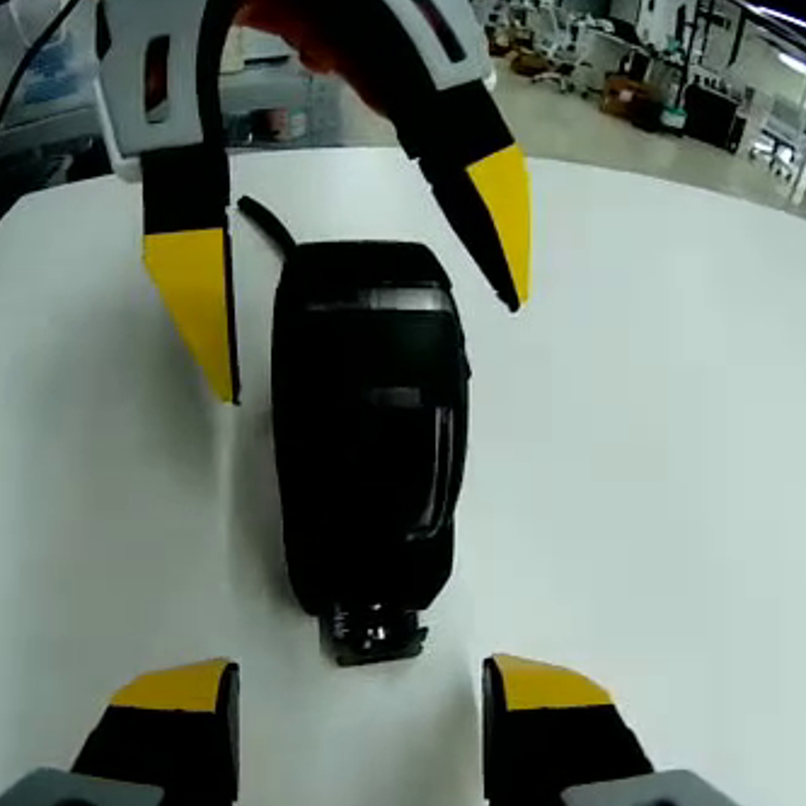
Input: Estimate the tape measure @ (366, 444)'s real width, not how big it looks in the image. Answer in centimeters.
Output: 4
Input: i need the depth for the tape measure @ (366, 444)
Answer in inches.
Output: 4
